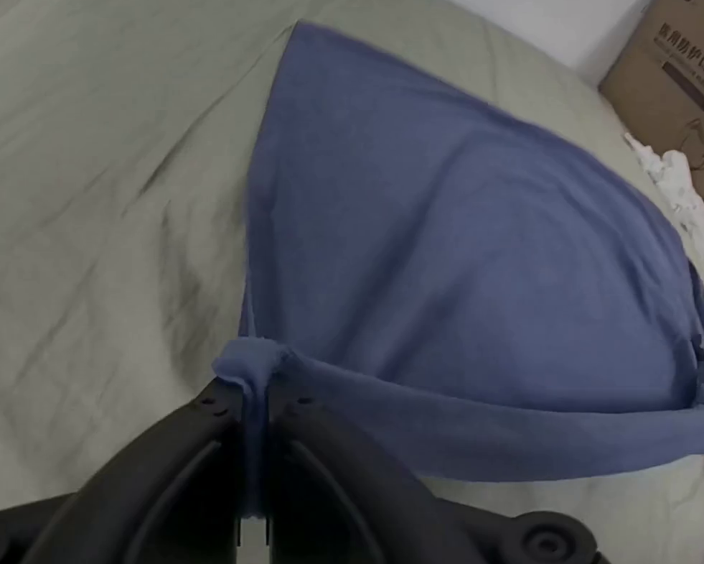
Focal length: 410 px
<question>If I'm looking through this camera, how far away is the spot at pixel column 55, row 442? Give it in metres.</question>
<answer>0.124 metres</answer>
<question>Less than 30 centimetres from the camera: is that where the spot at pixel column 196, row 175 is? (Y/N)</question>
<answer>Y</answer>
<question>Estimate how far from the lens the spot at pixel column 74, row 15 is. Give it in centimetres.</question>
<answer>26.3 centimetres</answer>
